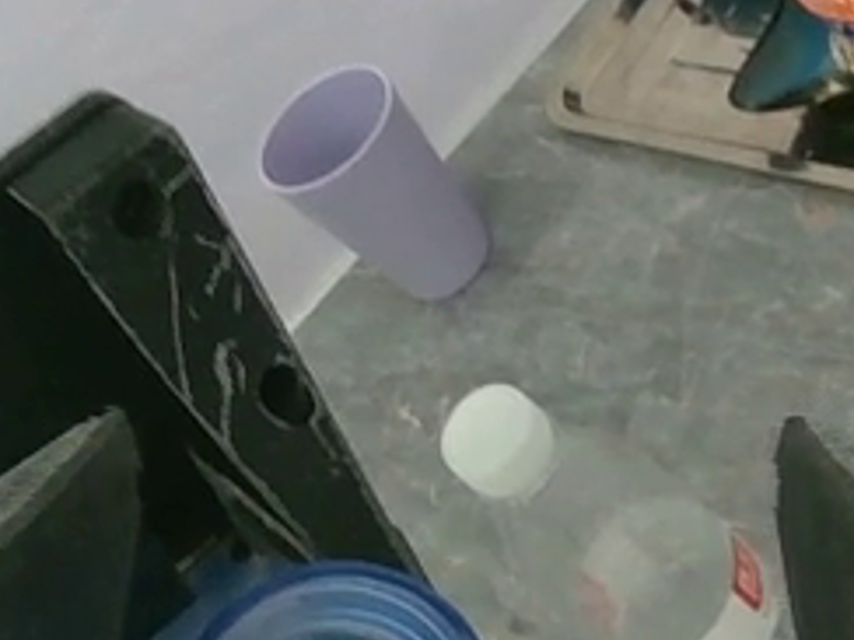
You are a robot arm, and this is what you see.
The breadth of the cap seen at (495, 442) is about 0.04 meters.
In camera coordinates, the cap seen at (495, 442) has a depth of 0.41 meters.
The direct distance between the bottle seen at (635, 571) and the cap seen at (495, 442) works out to 0.08 meters.
